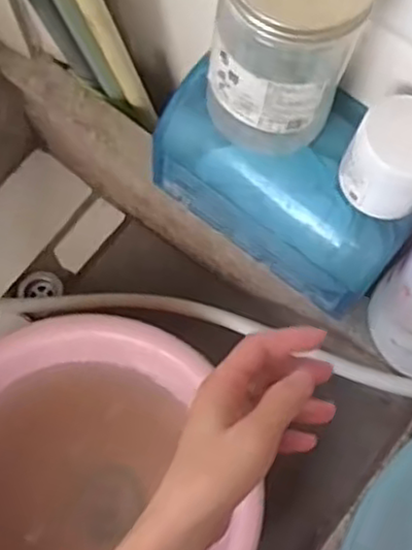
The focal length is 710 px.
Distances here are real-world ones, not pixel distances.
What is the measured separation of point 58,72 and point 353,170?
34.1 cm

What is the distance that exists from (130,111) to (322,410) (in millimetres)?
435

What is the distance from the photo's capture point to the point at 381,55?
1.774 ft

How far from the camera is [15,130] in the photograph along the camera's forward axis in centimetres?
87.2

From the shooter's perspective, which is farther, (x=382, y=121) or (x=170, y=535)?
(x=382, y=121)

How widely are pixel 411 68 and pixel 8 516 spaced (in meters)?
0.547

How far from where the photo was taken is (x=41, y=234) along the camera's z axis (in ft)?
3.024

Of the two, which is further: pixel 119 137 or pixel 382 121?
pixel 119 137

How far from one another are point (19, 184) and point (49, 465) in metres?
0.367

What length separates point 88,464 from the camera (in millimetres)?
719

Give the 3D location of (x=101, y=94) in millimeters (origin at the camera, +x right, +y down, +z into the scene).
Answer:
(-103, -176, 718)

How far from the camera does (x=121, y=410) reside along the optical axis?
0.729m

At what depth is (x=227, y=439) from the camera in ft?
1.219

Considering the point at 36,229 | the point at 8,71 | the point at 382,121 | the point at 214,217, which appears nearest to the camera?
the point at 382,121

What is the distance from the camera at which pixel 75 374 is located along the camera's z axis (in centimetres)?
72.5

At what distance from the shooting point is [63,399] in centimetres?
72.2

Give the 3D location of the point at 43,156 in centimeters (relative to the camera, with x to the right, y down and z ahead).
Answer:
(-20.5, -14.8, 91.5)

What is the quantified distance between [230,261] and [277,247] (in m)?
0.153

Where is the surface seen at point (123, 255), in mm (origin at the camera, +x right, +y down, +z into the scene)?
(-100, -22, 865)

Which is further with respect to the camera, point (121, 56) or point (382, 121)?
point (121, 56)

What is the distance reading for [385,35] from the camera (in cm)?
52.0

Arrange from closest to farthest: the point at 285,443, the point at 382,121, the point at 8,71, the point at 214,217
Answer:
the point at 285,443 < the point at 382,121 < the point at 214,217 < the point at 8,71

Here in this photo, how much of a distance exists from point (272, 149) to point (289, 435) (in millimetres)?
239
